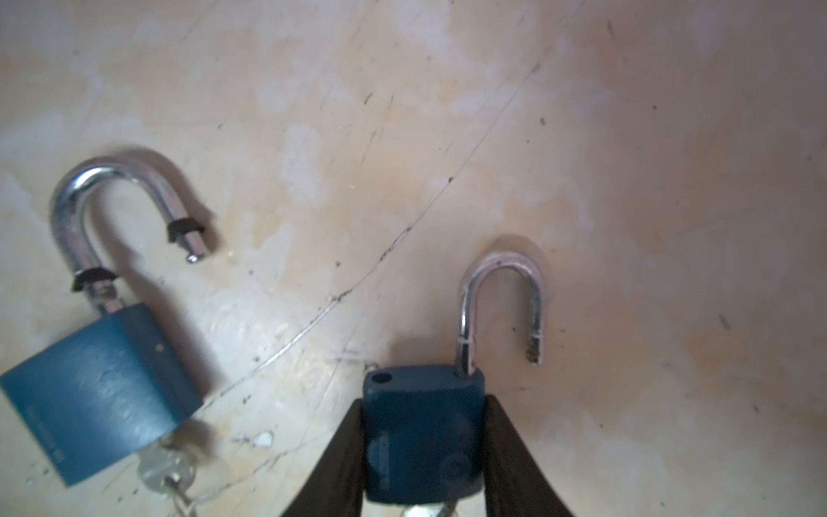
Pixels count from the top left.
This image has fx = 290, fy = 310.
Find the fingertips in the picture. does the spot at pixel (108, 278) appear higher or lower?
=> Higher.
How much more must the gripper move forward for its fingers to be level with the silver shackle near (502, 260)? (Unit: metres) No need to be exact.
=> 0.02 m.
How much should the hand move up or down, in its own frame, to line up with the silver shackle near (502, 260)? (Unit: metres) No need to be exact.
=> Up 0.04 m.
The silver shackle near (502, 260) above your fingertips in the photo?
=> Yes.
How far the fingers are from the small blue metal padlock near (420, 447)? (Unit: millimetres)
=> 12 mm.
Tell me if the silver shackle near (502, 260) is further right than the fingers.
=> Yes.
